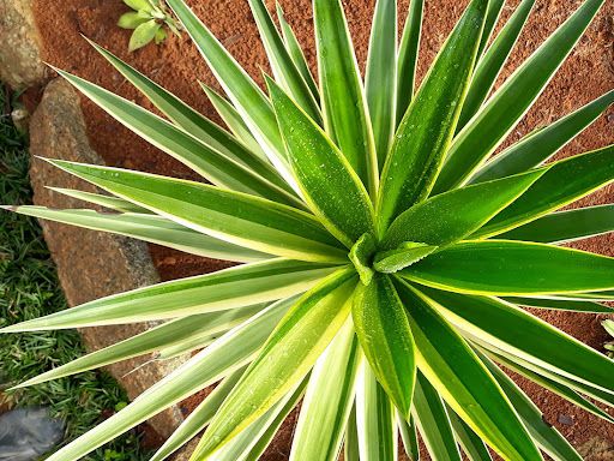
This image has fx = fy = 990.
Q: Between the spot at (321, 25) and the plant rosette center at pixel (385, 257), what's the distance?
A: 29.8 cm.
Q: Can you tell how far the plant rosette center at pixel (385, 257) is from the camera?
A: 98.5 cm.
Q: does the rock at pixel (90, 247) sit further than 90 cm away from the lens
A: Yes.
